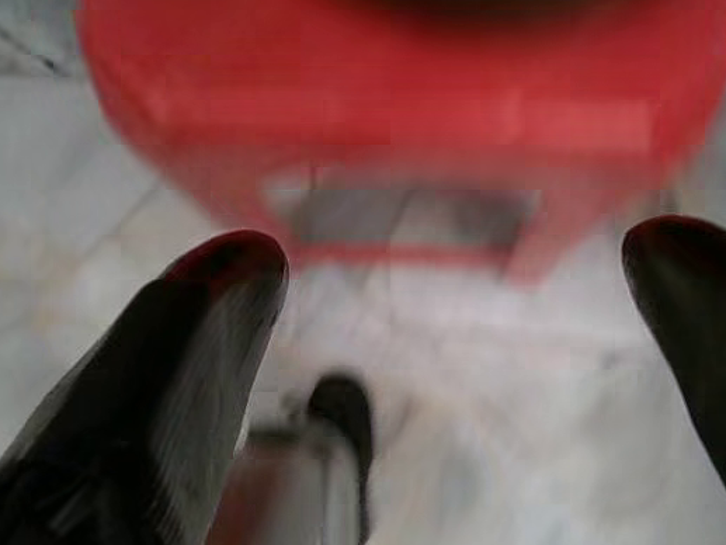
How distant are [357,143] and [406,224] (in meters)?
0.433

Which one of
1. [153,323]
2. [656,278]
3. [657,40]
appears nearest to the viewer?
[153,323]

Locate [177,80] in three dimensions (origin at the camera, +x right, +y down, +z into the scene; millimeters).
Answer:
(-71, -74, 220)

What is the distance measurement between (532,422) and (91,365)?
2.015 ft

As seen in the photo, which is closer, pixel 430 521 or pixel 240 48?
pixel 240 48

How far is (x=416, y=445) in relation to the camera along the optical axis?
63.3cm

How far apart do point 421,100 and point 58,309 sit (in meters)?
0.613

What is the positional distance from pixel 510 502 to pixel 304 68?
0.555m

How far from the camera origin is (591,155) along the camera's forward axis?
0.651 ft

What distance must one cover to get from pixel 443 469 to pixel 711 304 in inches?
23.29

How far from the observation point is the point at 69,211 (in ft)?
2.231

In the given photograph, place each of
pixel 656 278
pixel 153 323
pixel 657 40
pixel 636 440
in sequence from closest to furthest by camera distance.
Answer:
pixel 153 323 → pixel 656 278 → pixel 657 40 → pixel 636 440

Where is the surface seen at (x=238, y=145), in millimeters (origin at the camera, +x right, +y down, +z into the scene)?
(-47, -48, 216)

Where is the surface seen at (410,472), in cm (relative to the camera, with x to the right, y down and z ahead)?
(5.3, 21.9, 63.3)

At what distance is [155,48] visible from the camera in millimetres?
221

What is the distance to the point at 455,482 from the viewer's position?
24.71 inches

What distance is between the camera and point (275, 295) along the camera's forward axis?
105 mm

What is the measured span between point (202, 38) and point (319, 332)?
0.457 m

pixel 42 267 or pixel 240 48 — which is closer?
pixel 240 48

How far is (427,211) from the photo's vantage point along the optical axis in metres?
0.636

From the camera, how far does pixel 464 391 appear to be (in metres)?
0.629

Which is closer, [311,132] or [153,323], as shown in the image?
[153,323]

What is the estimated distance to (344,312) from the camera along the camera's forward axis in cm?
64.5
